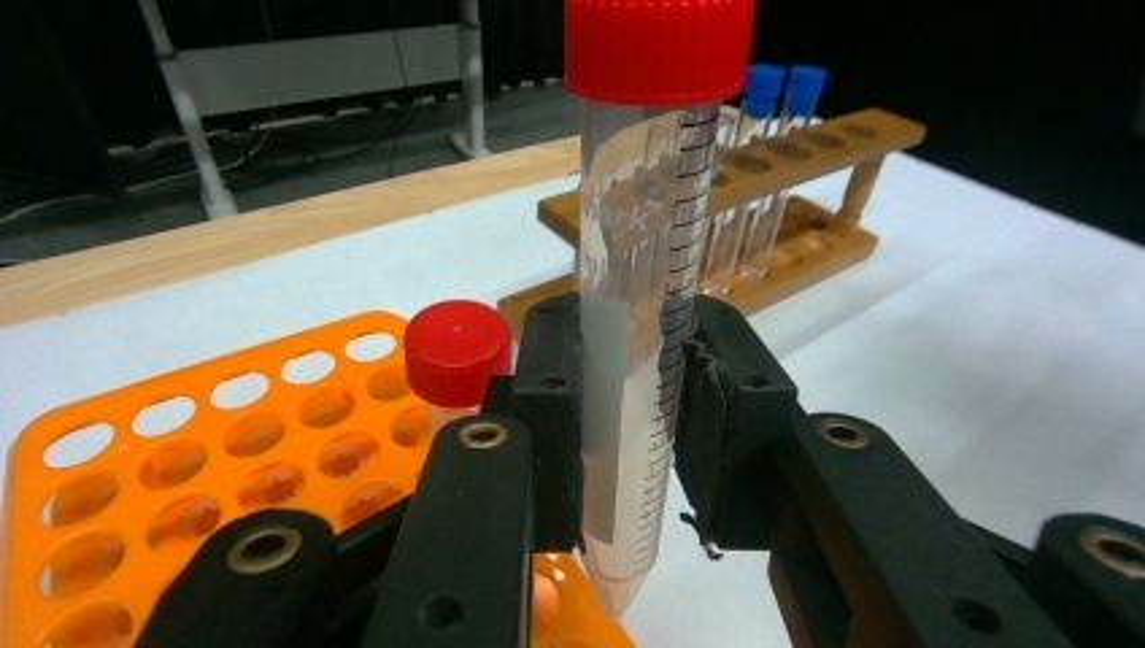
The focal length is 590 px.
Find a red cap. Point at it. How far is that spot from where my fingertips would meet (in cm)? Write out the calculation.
Where the fingertips would meet: at (622, 364), depth ≈ 11.4 cm
Red cap: at (657, 52), depth ≈ 5.9 cm
Forward = object depth - fingertip depth = 5.9 - 11.4 = -5.5 cm
Right of the fingertips ≈ -0.1 cm
Down from the fingertips ≈ -3.5 cm
Distance = sqrt(forward^2 + right^2 + down^2) = sqrt((-5.5)^2 + (-0.1)^2 + (-3.5)^2) = 6.5 cm
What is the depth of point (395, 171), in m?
1.80
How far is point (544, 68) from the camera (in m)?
2.43
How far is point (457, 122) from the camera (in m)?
2.12
